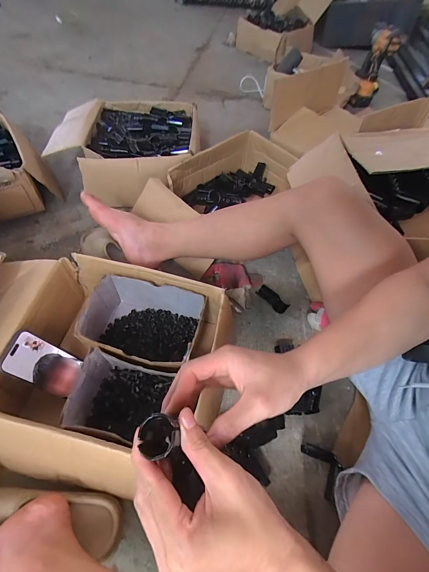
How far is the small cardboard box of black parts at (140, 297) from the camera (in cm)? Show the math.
Edge pixels: (83, 304), (194, 340)
Real span ≈ 22.5 cm
Span in pixels = √((194 - 83)² + (340 - 304)²) = 117 px
Focal length ≈ 290 px
Depth = focal length · real span / span in pixels = 290 · 22.5 / 117 = 55.8 cm
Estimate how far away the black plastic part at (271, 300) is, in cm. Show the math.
Edge pixels: (260, 287), (285, 311)
Real span ≈ 8.4 cm
Span in pixels = √((285 - 260)² + (311 - 287)²) = 35 px
Depth = focal length · real span / span in pixels = 290 · 8.4 / 35 = 69.6 cm
